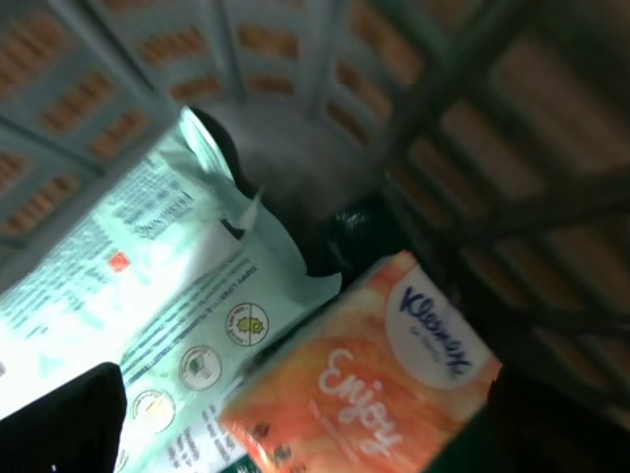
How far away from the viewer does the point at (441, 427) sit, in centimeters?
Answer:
12.4 cm
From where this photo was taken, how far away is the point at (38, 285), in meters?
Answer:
0.135 m
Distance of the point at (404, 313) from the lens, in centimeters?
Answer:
12.5 cm
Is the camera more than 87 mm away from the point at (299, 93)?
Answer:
Yes
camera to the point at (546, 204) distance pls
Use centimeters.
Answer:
9.2 cm
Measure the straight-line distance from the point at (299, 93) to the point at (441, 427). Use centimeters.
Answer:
11.0 cm
